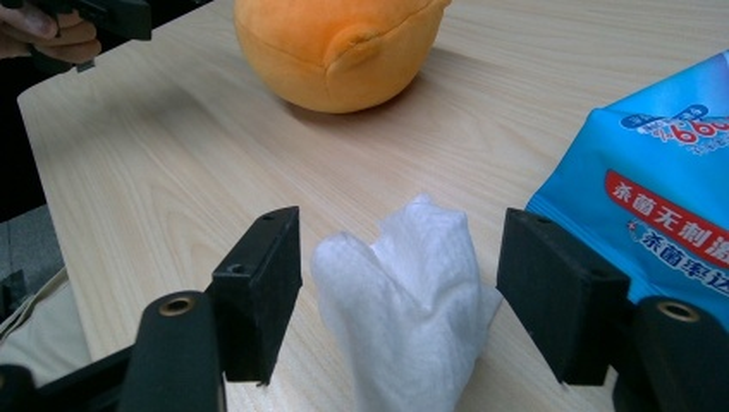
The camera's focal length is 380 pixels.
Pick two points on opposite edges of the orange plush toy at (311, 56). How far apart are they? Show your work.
Real size ≈ 11.9 cm
Opposite edges: (246, 56), (425, 56)
Size in the image = 425 − 246 = 179 px
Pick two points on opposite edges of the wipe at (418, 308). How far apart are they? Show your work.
Real size ≈ 5.1 cm
Opposite edges: (337, 339), (482, 285)
Size in the image = √((482 − 337)² + (339 − 285)²) = 155 px
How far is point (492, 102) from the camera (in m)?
0.253
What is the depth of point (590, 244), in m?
0.140
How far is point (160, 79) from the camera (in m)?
0.403
